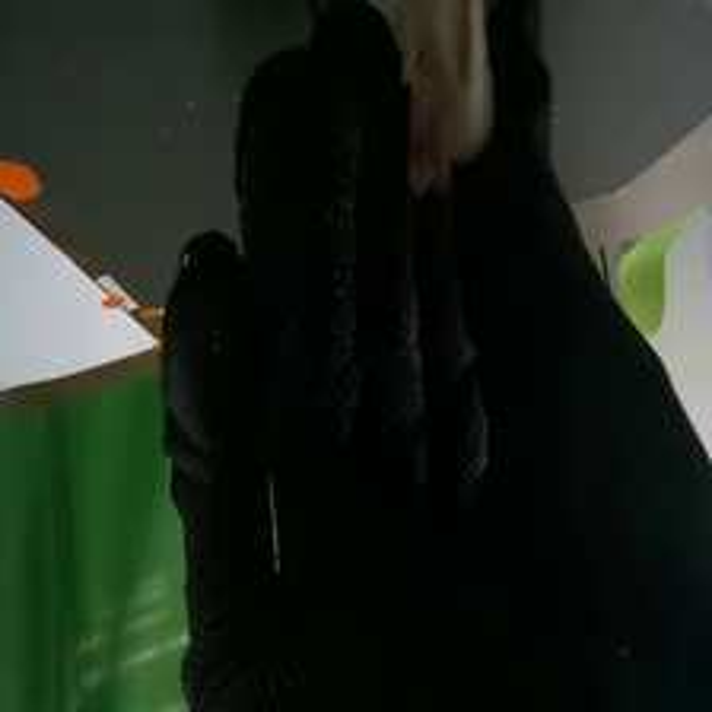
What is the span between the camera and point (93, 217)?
16.5 cm

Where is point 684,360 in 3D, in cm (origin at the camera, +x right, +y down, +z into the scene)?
(219.1, 2.7, 239.8)

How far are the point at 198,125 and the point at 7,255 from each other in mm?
106

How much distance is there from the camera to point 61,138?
0.424 feet

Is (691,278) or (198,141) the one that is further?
(691,278)

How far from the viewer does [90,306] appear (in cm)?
22.6

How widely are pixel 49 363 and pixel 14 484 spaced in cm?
110.0

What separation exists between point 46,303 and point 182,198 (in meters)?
0.106

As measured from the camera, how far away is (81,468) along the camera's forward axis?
42.57 inches

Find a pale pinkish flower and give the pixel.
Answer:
[452, 87]

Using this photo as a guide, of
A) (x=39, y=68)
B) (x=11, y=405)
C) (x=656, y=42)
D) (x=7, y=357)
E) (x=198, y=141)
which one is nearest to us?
(x=39, y=68)

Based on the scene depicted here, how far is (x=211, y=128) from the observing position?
147 millimetres

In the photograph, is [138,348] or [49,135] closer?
[49,135]

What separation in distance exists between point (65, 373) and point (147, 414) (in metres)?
0.927

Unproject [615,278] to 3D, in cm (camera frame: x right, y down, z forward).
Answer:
(179.4, -29.9, 250.2)

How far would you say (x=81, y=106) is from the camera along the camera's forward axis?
0.122m

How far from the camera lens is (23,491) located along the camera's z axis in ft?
3.420

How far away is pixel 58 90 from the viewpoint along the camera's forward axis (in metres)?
0.116
